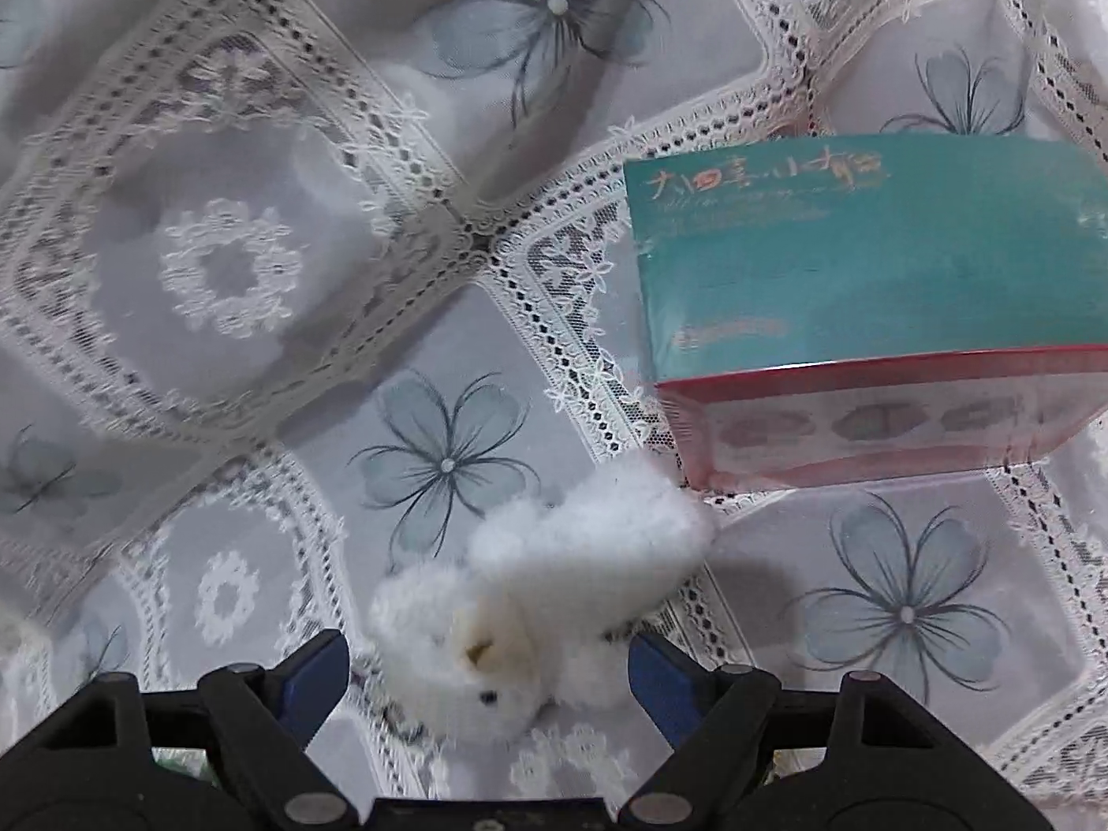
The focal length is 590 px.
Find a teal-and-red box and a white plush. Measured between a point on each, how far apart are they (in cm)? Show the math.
Teal-and-red box: pixel (856, 306), depth ≈ 9.3 cm
White plush: pixel (492, 637), depth ≈ 15.3 cm
Difference in the image plane ≈ 10.1 cm
Depth difference = 15.3 - 9.3 = 6.0 cm
Distance = sqrt(difference in the image plane^2 + depth difference^2) = sqrt(10.1^2 + 6.0^2) = 11.7 cm
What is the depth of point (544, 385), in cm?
22.0
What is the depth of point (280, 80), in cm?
12.0
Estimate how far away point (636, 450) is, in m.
0.184
